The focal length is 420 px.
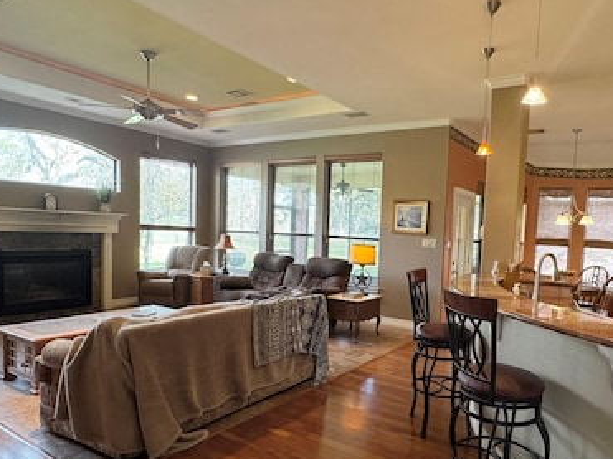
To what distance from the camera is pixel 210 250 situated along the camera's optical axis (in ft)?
25.3

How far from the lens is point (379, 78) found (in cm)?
439

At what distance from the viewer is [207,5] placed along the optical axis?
3.25 m

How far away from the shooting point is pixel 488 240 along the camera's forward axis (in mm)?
4158

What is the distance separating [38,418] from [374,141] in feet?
16.8

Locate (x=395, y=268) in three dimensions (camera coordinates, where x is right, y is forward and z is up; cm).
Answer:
(140, 617, -61)

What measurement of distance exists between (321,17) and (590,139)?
558 cm

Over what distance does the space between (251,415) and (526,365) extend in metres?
2.02

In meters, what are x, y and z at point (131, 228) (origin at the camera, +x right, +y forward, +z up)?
(-2.84, 7.64, -0.04)

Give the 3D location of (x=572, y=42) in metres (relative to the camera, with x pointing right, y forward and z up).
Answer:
(2.14, 3.15, 1.49)

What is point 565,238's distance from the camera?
7.78 metres

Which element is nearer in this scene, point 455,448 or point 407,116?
point 455,448

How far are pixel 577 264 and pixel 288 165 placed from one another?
19.7 feet

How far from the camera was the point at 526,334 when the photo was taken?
221 cm

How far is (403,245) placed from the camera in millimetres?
6065

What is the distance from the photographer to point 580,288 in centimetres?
473

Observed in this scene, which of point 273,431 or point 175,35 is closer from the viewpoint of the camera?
point 273,431

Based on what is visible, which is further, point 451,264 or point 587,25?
point 451,264

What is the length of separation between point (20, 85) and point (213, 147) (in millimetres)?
3361

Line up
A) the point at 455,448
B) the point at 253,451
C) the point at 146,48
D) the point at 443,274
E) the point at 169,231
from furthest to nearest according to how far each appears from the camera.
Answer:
the point at 169,231
the point at 443,274
the point at 146,48
the point at 253,451
the point at 455,448

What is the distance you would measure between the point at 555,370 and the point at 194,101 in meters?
6.14

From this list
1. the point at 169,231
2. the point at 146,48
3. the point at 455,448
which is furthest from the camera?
the point at 169,231

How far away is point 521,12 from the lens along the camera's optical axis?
2.80m
